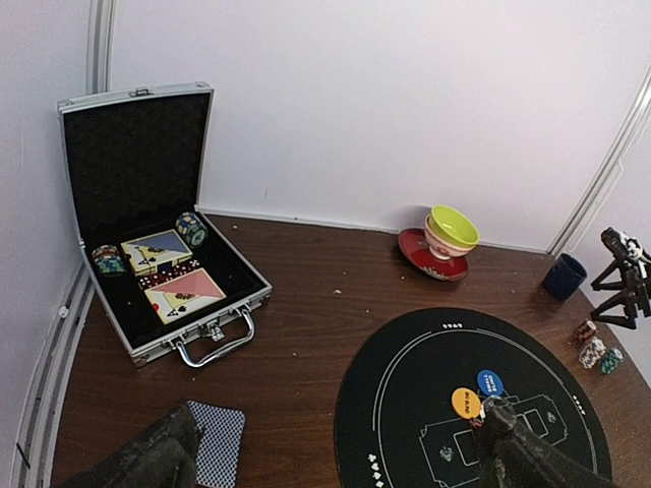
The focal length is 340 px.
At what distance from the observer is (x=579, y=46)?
51.6 centimetres

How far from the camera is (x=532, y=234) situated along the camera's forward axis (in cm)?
86.7

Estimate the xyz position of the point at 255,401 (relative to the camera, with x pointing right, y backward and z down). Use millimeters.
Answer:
(-88, -352, 164)

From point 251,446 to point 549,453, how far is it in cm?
32.1

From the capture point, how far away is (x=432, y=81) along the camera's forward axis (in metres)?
0.541

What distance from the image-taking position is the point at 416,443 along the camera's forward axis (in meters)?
0.356

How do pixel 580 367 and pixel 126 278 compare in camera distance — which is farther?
pixel 580 367

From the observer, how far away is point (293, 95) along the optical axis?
1.694 feet

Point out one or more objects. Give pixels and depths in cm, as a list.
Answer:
- dark blue mug [564,276]: 68.0 cm
- open aluminium case [153,275]: 41.7 cm

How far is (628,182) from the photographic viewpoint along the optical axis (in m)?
0.701

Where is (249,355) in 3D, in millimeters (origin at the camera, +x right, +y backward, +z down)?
(-103, -397, 123)

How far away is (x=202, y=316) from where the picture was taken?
382mm

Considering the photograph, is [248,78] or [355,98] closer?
[248,78]

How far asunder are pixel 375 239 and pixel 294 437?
0.431 m

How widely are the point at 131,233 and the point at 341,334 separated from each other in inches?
13.38

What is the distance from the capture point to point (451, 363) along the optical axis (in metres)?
0.470

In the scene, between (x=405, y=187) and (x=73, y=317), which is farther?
(x=405, y=187)

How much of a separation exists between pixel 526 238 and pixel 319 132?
667 millimetres
